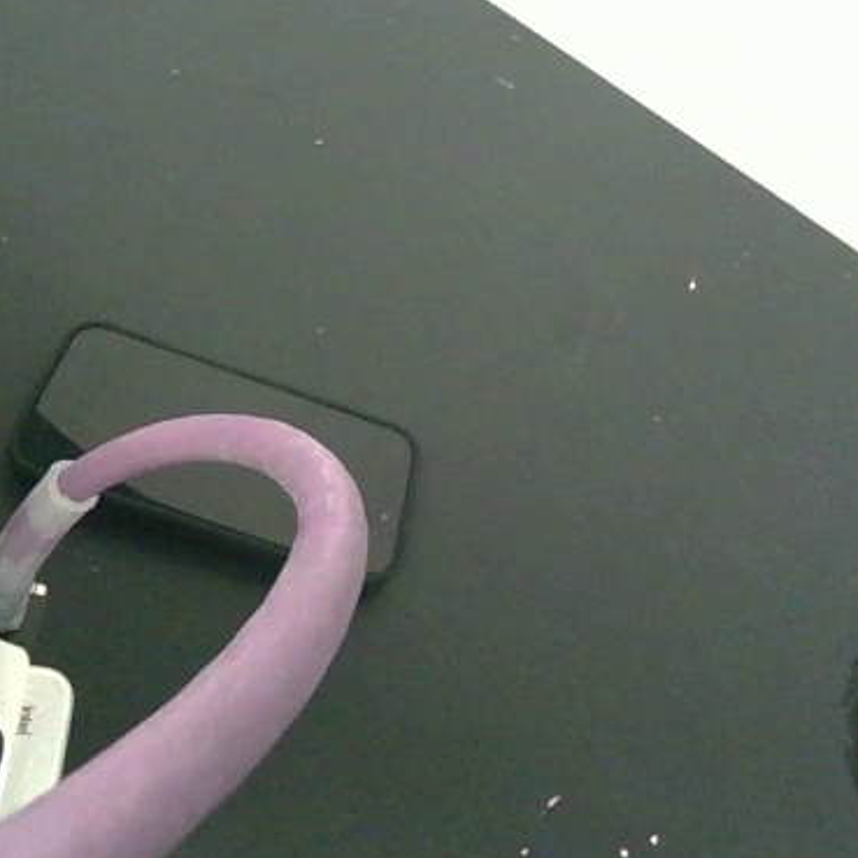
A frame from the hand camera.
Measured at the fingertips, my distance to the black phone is 29 cm.
